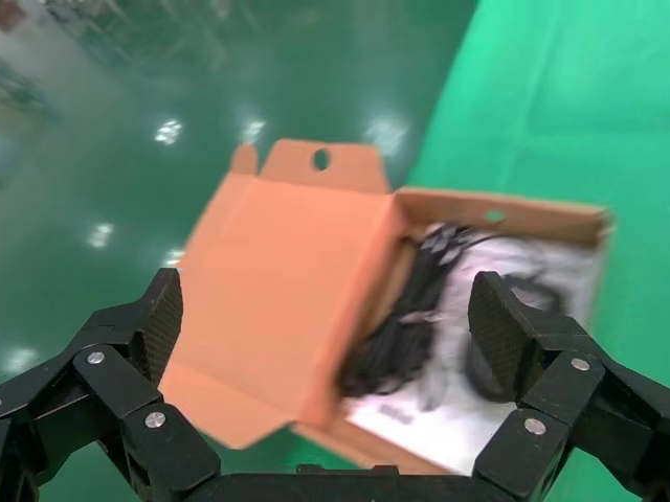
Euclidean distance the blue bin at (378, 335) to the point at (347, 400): Blue bin not visible
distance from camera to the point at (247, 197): 54 centimetres
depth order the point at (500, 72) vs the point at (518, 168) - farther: The point at (500, 72)
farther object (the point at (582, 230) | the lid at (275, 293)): The lid at (275, 293)
